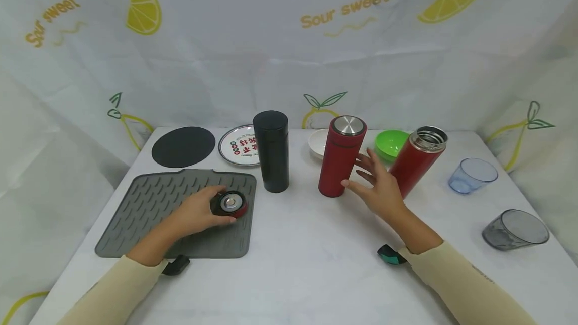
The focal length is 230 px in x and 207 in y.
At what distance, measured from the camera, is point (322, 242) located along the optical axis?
490 mm

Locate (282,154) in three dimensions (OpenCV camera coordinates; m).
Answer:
(-0.013, -0.019, 0.489)

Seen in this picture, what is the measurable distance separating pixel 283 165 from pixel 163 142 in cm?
61.0

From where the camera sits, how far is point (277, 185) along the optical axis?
561 millimetres

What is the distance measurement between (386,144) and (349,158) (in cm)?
21.3

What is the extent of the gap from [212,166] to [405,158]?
1.527 ft

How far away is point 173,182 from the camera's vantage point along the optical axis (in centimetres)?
59.5

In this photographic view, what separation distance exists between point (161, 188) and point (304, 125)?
438mm

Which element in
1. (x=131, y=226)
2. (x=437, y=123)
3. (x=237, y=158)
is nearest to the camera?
(x=131, y=226)

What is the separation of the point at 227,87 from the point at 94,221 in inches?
18.90

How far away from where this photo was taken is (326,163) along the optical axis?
1.621 ft

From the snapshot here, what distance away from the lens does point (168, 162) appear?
3.010ft

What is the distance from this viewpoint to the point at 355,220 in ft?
1.714

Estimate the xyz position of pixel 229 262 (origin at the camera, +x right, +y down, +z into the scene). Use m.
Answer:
(-0.119, 0.220, 0.466)

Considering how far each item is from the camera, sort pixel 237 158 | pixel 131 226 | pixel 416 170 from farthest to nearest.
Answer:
pixel 237 158
pixel 131 226
pixel 416 170

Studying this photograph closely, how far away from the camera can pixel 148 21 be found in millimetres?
468

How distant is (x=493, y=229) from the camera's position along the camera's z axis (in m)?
0.468

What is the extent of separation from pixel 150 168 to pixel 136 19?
381mm

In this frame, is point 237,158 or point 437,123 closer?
point 237,158

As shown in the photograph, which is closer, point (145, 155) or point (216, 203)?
point (216, 203)

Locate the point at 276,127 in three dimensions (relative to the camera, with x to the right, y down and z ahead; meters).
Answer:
(-0.023, -0.071, 0.422)

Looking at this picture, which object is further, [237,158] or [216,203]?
[237,158]

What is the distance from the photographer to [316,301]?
0.423 meters
